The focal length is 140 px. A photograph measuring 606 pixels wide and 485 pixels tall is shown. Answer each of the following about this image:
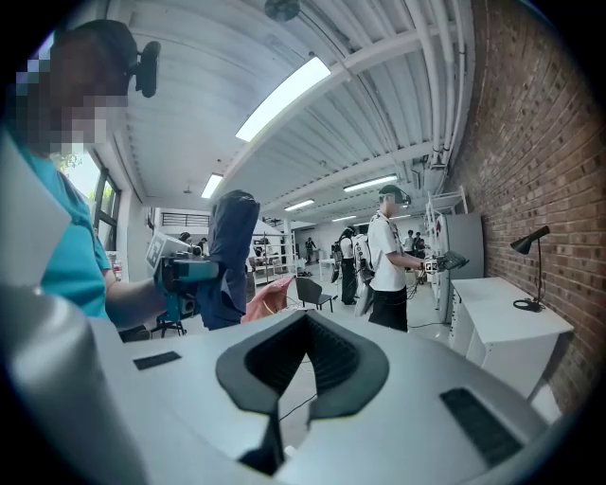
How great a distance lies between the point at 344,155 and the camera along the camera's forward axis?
95.71 inches

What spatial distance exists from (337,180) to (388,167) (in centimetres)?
122.1

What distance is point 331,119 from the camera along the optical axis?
1.575 m

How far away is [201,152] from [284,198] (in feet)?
8.729

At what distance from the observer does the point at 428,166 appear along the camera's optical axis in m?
2.140

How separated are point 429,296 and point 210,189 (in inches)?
196.73

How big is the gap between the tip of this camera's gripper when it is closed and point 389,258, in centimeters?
109.2

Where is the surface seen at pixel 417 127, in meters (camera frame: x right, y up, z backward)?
(1.676, 1.770, -1.499)

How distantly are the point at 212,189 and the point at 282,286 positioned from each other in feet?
8.001

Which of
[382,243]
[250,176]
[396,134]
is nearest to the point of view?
[382,243]

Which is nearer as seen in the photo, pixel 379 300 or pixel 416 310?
pixel 379 300

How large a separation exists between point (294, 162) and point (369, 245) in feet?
7.515

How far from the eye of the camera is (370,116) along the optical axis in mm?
1472

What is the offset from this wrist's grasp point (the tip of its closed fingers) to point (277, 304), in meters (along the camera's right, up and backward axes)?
(-0.369, -0.737, -1.646)

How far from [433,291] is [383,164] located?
2.975 metres

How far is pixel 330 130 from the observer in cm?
177.4

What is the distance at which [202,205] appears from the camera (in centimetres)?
385.6

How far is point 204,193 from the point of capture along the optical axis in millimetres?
2590

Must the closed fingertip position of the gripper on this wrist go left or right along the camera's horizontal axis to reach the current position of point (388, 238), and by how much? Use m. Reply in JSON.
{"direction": "right", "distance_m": 0.623}

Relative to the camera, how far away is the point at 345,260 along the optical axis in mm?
2736

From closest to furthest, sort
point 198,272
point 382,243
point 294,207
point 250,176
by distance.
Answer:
point 198,272, point 382,243, point 250,176, point 294,207

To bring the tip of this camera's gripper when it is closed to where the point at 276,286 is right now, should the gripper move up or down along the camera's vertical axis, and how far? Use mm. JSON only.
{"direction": "down", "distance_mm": 435}

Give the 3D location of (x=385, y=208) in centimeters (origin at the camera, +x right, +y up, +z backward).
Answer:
(66.9, 29.4, -111.2)

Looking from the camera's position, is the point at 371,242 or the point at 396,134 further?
the point at 396,134

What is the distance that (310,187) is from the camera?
3592mm

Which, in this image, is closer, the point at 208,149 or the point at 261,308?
the point at 261,308

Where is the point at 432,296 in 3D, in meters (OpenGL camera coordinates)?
(2.631, -1.105, -2.350)
